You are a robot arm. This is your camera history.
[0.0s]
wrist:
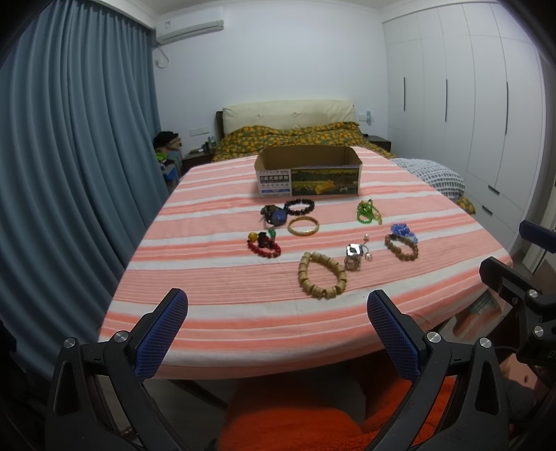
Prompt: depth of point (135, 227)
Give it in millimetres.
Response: 1606 mm

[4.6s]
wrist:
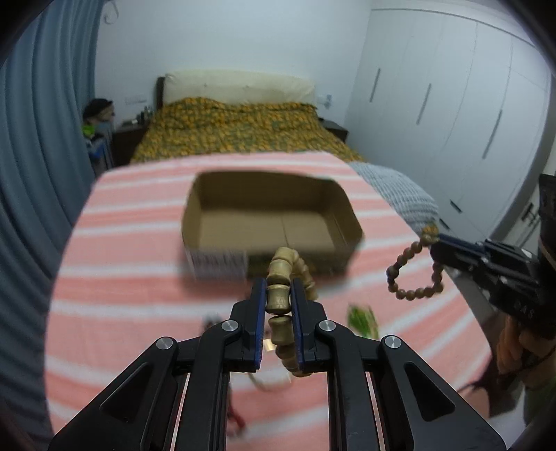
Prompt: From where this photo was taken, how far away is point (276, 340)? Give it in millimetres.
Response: 107 mm

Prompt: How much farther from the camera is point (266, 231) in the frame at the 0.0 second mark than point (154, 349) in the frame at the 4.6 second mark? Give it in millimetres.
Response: 393 mm

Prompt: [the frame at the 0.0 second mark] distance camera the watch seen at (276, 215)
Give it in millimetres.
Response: 457 mm

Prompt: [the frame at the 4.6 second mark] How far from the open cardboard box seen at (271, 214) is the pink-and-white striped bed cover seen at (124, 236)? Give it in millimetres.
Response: 326 mm

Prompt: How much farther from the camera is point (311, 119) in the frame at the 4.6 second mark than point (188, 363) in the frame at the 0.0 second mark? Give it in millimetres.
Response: 1858 mm

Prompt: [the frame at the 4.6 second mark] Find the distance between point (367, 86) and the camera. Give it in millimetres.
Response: 2091 mm

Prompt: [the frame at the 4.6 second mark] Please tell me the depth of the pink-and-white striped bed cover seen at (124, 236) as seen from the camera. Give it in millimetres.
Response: 364 mm

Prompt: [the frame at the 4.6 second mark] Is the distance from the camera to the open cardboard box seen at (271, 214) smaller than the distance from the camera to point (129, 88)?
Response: Yep

